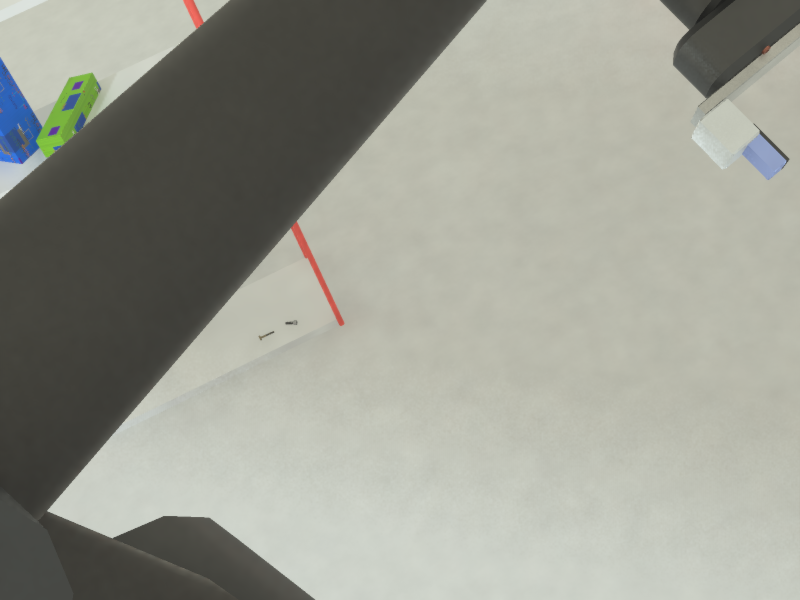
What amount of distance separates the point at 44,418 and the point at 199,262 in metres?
0.073

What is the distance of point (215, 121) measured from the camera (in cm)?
39.9

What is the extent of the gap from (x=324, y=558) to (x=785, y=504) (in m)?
0.705

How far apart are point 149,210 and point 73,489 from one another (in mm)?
1979

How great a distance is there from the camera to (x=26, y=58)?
3.682 metres

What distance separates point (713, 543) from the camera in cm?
175.4

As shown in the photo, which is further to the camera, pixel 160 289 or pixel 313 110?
pixel 313 110

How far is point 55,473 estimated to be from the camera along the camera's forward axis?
0.339 m

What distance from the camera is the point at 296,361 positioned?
231.3 cm

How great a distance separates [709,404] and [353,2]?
5.213 ft

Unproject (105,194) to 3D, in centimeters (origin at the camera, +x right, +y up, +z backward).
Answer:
(-8.8, 3.1, -36.7)

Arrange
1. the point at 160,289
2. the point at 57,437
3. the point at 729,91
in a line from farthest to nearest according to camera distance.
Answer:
the point at 729,91, the point at 160,289, the point at 57,437

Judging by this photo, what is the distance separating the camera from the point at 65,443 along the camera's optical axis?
34.0cm

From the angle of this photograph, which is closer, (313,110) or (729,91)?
(313,110)

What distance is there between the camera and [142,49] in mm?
3485

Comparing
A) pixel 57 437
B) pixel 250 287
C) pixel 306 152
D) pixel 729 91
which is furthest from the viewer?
pixel 250 287

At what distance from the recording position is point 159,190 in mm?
376

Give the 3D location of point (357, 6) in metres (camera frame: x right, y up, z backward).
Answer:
(-0.016, 0.109, -0.457)

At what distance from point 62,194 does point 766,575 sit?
1.514m

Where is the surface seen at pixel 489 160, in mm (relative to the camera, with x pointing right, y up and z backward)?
(188, 293, -2591)

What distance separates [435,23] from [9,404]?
24.9 cm

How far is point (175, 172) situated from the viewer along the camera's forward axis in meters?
0.382
